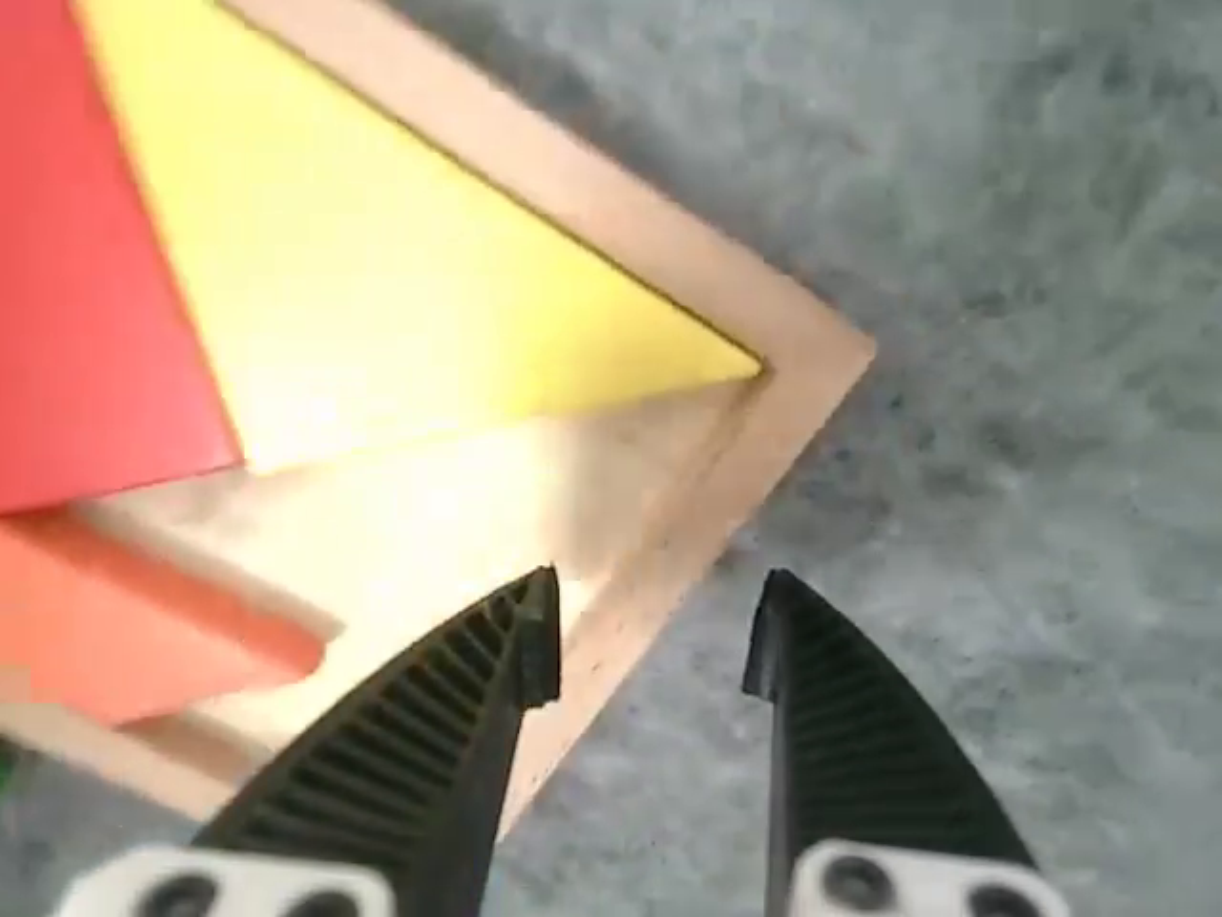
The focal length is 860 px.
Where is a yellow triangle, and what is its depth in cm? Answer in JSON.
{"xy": [379, 300], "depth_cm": 11.2}
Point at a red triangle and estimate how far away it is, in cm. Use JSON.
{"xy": [107, 396], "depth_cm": 11.7}
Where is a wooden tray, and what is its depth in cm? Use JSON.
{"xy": [631, 497], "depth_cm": 12.8}
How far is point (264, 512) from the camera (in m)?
0.131
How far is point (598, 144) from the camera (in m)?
0.110
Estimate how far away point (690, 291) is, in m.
0.111
